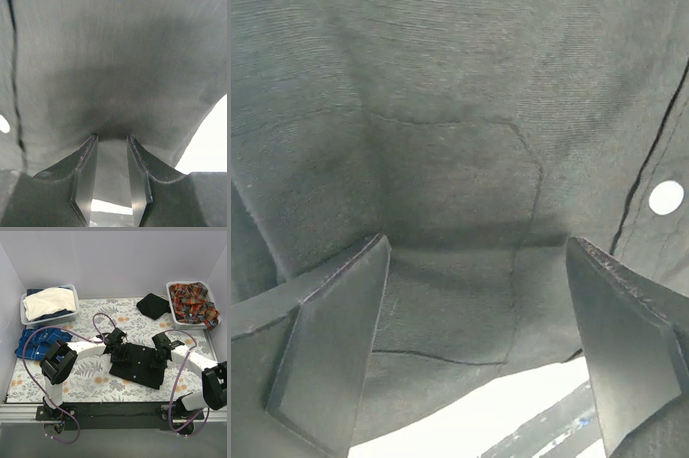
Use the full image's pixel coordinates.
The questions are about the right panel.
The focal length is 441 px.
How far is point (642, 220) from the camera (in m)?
0.175
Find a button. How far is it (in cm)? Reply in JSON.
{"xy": [665, 197], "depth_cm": 17.4}
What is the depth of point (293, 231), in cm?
11.8
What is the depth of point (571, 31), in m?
0.124
